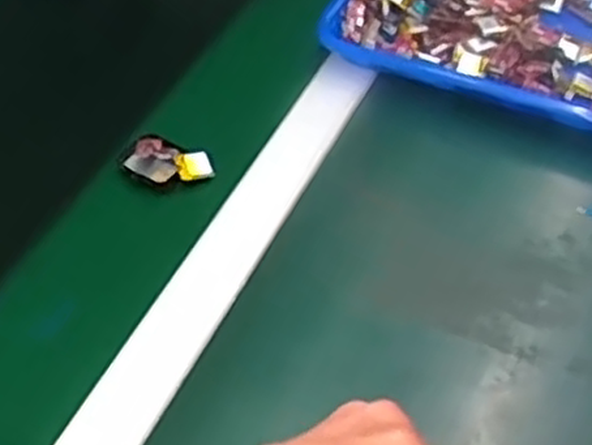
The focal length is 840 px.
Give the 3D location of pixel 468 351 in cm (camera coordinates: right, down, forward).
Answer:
(9.8, 7.4, 47.2)

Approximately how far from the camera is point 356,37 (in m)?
0.620

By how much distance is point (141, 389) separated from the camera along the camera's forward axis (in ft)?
1.517

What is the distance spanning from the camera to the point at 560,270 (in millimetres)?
502

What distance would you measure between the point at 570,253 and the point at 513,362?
3.43 inches

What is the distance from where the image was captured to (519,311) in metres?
0.489

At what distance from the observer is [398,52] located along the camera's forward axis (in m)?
0.606

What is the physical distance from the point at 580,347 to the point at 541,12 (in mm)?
305

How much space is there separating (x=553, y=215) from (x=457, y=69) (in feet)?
0.462

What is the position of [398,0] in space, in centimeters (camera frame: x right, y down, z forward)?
(7.7, -16.8, 63.0)

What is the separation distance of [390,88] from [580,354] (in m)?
0.255

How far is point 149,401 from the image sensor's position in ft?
1.501

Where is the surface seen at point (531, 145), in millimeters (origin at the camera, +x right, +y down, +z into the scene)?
(172, -56, 603)

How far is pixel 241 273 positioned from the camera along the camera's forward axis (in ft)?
1.695

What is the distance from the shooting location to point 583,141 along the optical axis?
23.36 inches

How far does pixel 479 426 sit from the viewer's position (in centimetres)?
44.5

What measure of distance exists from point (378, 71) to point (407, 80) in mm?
23
